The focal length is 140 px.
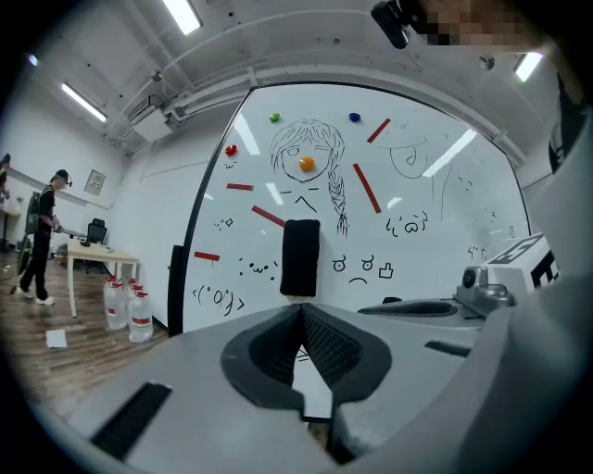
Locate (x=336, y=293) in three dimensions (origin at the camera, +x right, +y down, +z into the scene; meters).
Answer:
(0.062, 0.089, 0.206)

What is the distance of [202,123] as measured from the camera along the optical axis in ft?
5.38

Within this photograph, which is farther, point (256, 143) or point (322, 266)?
point (256, 143)

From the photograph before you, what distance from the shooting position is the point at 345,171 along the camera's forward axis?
242 mm

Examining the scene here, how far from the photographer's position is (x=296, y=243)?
0.20 m

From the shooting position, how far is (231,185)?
26.5 cm

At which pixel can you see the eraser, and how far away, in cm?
(301,258), 19.5 cm

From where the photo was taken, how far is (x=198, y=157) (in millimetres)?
1473

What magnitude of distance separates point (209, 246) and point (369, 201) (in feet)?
1.01

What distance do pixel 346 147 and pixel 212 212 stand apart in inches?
12.02

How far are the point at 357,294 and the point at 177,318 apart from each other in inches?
14.42

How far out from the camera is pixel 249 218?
245 millimetres

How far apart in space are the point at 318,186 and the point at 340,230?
0.09 metres

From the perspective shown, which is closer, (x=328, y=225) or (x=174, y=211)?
(x=328, y=225)

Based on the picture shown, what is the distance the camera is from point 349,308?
0.652ft

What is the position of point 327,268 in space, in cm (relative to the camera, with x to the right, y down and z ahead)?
(4.8, 5.0, 21.5)

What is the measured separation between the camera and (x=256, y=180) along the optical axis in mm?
259

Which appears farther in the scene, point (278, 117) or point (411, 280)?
point (278, 117)
